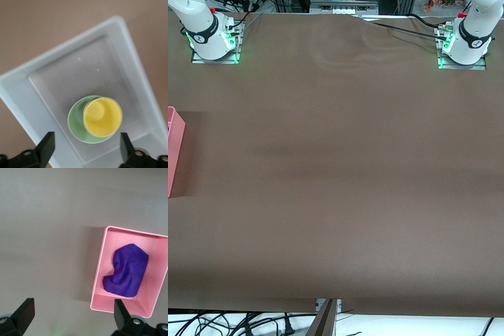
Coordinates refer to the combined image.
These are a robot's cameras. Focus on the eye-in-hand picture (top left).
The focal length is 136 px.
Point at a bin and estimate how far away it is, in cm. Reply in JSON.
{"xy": [18, 91], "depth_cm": 27.0}
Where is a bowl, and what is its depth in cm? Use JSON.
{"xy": [75, 122], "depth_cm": 33.7}
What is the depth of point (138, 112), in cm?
36.8
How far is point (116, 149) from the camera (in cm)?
38.9
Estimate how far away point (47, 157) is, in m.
0.132
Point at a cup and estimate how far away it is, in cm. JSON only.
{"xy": [103, 116], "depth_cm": 32.9}
